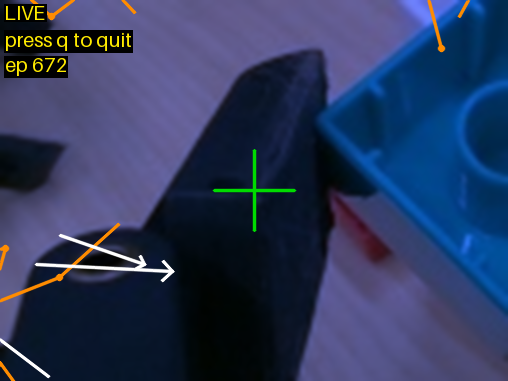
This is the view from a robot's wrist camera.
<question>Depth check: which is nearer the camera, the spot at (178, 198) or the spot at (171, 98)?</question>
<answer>the spot at (178, 198)</answer>
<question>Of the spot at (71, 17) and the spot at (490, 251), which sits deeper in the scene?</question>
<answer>the spot at (71, 17)</answer>
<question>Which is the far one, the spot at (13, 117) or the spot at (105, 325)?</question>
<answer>the spot at (13, 117)</answer>
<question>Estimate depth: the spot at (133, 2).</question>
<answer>427 mm</answer>
